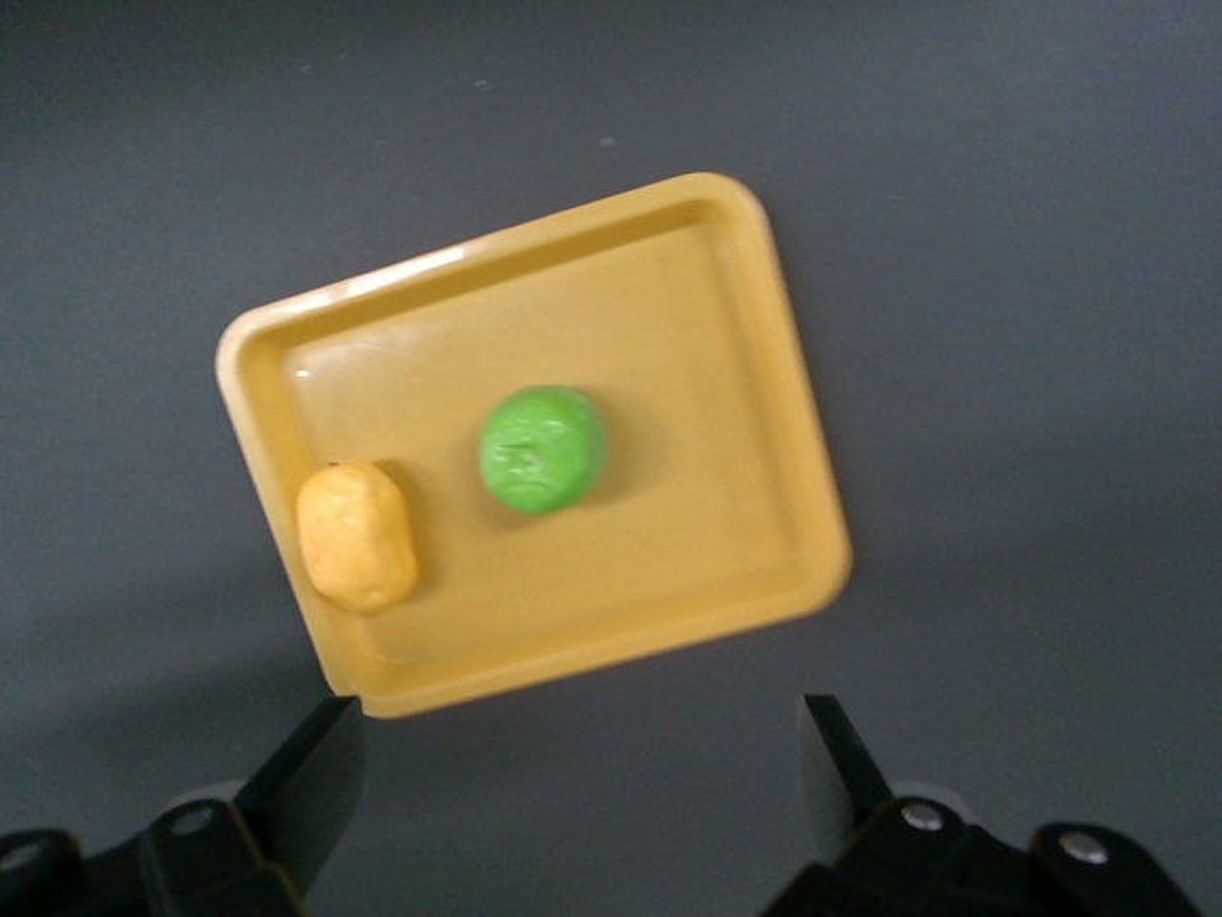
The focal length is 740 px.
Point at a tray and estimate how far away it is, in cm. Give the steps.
Position in the image: (707, 383)
Edges: (270, 522), (808, 378)
Size in pixels = √((808 - 270)² + (522 - 378)²) = 557 px
True size ≈ 32.1 cm
Distance from the camera = focal length · true size / size in pixels = 740 · 32.1 / 557 = 42.6 cm
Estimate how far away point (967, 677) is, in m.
0.466
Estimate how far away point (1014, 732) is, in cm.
47.1
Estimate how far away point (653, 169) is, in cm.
42.8
